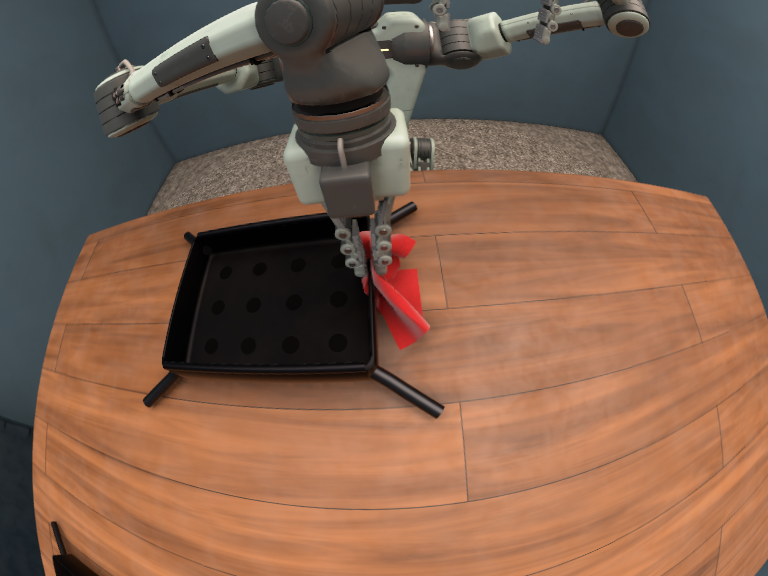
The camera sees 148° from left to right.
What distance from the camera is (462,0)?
1.062 meters

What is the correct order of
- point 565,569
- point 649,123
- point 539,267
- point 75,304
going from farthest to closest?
point 649,123
point 75,304
point 539,267
point 565,569

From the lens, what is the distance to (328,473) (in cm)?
26.2

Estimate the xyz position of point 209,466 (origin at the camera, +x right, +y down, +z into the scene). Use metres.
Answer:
(-0.205, 0.210, 0.262)

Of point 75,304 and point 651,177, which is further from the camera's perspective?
point 651,177

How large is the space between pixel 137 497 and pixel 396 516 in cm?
35.3

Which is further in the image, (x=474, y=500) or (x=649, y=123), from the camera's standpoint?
(x=649, y=123)

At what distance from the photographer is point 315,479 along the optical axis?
25.9cm

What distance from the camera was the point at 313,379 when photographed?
11.40 inches

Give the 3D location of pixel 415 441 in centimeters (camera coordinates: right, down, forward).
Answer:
(3.2, 15.7, 27.5)

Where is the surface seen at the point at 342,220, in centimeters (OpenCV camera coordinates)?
(-3.6, -5.9, 25.4)

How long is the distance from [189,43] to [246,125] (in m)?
2.079

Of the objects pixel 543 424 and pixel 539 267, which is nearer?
pixel 543 424

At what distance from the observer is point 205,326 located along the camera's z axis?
346 mm

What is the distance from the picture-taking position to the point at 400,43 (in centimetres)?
42.9

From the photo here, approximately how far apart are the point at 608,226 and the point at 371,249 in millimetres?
405

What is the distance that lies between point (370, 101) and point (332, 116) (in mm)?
24

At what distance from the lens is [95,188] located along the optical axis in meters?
1.102

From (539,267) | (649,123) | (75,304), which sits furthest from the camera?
(649,123)

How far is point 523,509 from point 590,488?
3.44 inches

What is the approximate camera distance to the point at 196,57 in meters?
0.130

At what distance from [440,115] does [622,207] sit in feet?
5.709

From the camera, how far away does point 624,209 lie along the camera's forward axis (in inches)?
16.23
